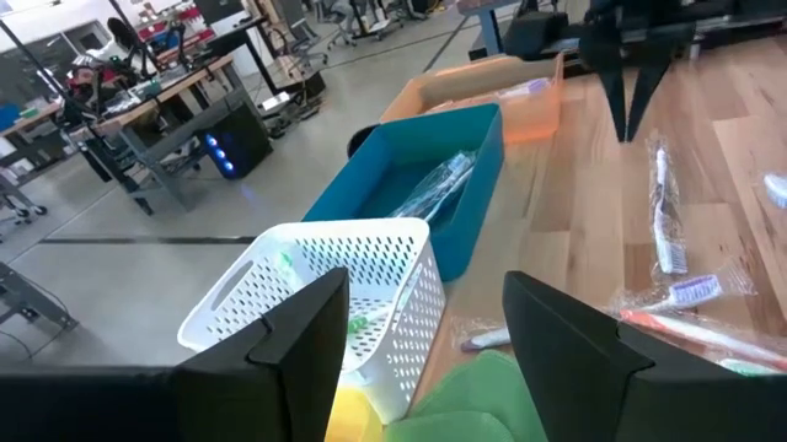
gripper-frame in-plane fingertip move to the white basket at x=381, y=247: 2cm left / 9cm down
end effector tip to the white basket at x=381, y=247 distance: 26cm
